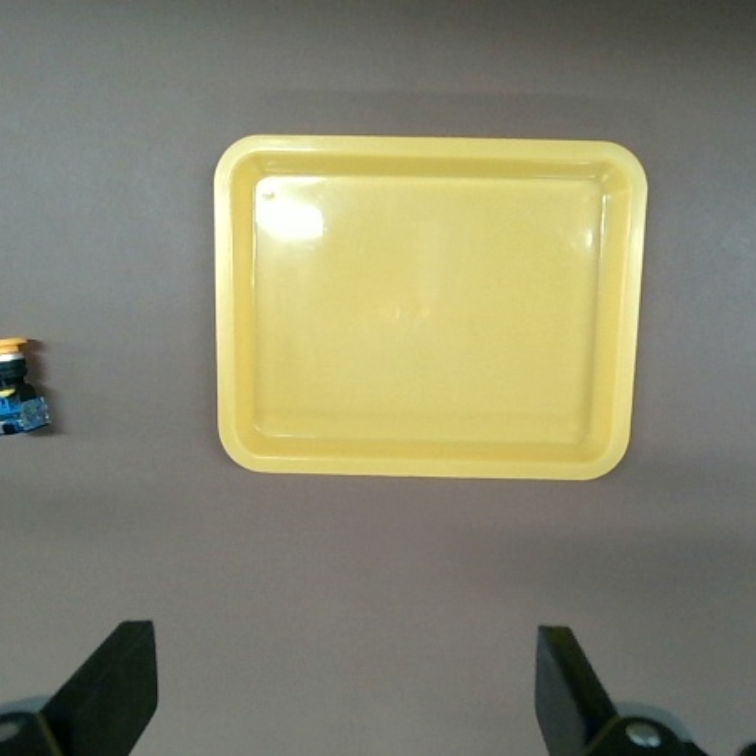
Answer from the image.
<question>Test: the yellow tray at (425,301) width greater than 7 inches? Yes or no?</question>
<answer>yes</answer>
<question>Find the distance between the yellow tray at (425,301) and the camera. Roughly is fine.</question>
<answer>roughly 21 inches</answer>
